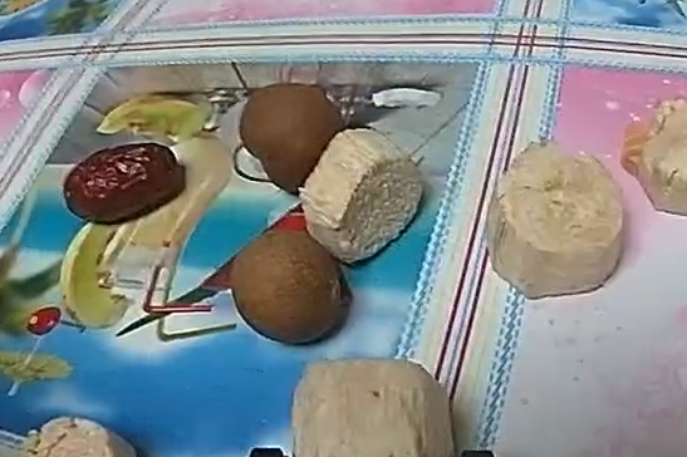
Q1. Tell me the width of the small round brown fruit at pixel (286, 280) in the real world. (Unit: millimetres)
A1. 24

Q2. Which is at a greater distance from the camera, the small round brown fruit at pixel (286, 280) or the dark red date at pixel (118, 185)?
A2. dark red date

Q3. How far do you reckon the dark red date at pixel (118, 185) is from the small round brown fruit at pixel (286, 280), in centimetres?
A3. 7

